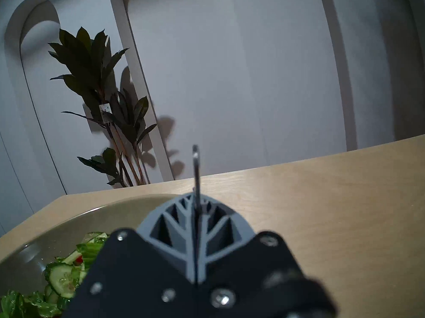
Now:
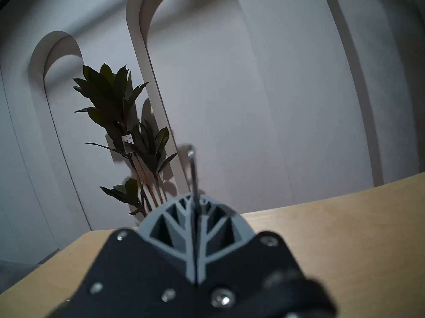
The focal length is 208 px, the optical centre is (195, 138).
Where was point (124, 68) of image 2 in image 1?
[101, 33]
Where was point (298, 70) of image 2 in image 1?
[280, 44]
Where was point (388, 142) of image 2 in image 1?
[364, 122]
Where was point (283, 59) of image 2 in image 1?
[267, 32]
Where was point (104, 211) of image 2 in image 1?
[83, 182]
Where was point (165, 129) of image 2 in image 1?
[145, 99]
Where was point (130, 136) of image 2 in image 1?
[107, 105]
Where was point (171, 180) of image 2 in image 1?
[150, 151]
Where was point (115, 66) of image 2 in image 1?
[93, 31]
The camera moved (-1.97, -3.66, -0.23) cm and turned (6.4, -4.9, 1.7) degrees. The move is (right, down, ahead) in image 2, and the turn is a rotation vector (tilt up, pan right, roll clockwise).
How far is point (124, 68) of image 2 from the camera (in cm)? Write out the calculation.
Same point in image 1: (101, 33)
Lens distortion: too large to triangulate
Estimated depth ≈ 126.2 cm
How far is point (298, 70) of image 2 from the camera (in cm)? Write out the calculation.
Same point in image 1: (280, 44)
Lens distortion: small
Without the rotation = (280, 44) rotated by (-6.4, 4.9, -1.7) degrees = (295, 65)
Disparity in y = 65 - 70 = -5 px, too small to triangulate
Estimated depth ≈ 119.9 cm
